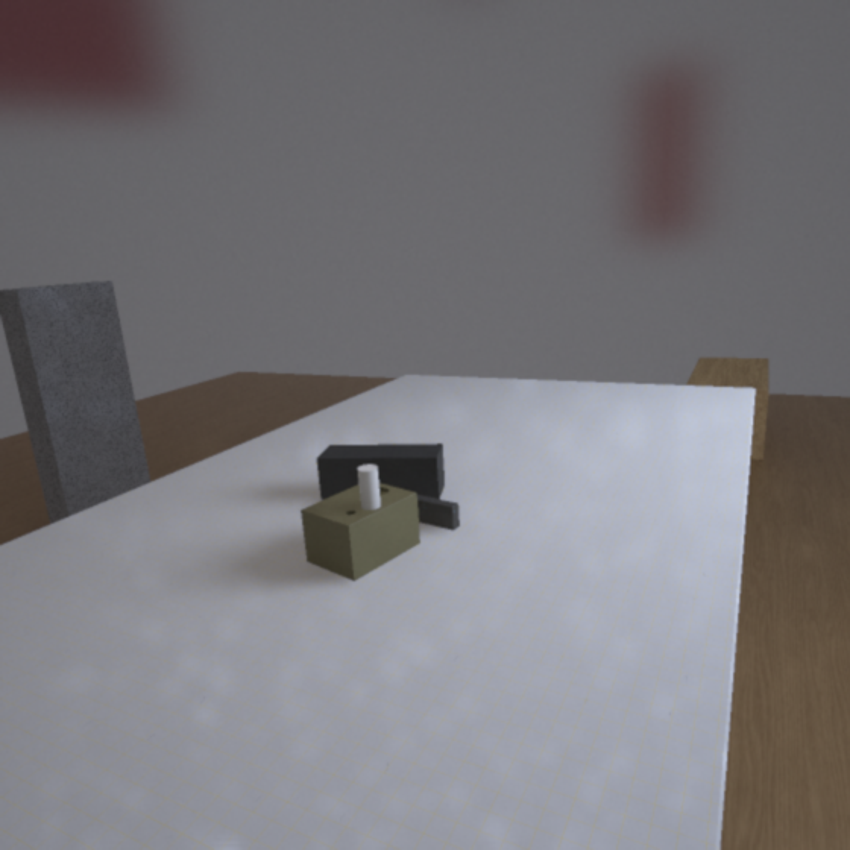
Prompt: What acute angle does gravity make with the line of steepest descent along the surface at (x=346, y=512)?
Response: approx. 89°

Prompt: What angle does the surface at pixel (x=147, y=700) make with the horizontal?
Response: approx. 0°

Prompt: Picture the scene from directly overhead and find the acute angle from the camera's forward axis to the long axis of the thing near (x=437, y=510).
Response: approx. 54°

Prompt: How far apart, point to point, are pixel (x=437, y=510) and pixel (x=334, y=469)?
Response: approx. 16 cm

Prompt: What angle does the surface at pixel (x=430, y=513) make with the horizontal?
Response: approx. 90°

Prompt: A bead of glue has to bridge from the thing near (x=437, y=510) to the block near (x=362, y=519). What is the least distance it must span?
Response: approx. 4 cm

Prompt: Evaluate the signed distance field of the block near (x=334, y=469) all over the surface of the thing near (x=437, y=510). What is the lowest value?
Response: approx. 4 cm

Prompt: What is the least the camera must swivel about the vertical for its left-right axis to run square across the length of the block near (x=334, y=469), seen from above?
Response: approx. 80°

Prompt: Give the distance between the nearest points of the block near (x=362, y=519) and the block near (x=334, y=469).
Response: approx. 8 cm

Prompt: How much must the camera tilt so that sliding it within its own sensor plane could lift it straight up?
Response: approx. 16°

